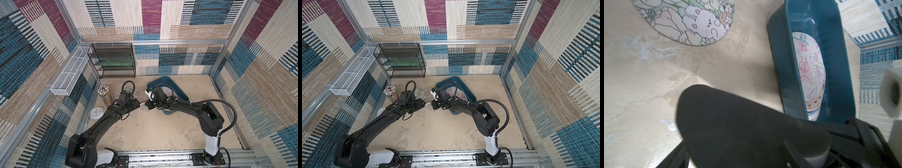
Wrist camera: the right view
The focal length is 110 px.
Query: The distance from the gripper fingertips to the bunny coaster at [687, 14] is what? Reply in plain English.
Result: The gap between the jaw tips and the bunny coaster at [687, 14] is about 8.1 in.
